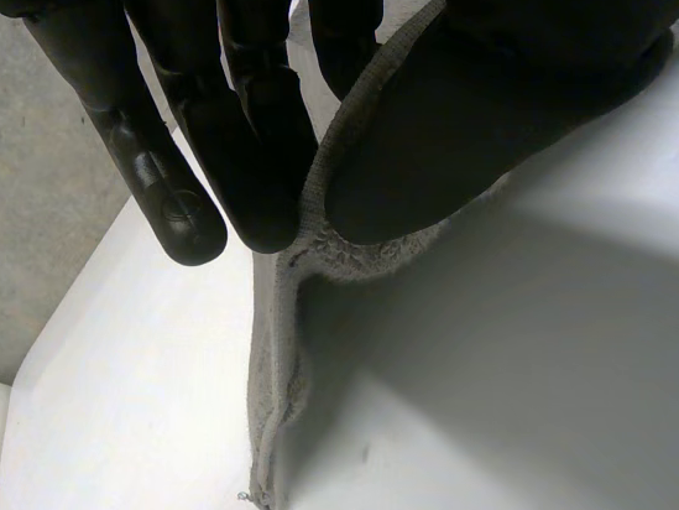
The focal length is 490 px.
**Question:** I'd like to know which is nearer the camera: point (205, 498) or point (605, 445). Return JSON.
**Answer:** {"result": "point (605, 445)"}

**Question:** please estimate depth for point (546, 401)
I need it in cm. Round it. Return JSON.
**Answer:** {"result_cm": 13}

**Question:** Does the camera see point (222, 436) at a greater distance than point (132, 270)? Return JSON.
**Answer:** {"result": false}

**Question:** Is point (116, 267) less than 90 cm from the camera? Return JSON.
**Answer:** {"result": true}

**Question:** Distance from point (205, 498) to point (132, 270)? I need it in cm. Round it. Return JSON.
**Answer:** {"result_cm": 30}

